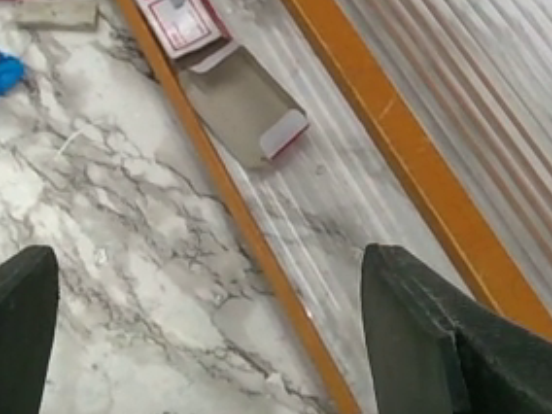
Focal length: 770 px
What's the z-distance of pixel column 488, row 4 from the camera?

approximately 556 mm

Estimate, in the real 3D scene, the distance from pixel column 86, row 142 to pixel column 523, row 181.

approximately 281 mm

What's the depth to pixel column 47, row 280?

approximately 137 mm

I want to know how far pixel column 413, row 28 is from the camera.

approximately 540 mm

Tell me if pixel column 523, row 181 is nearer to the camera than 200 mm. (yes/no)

no

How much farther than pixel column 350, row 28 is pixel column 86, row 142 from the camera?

approximately 137 mm

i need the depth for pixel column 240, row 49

approximately 490 mm

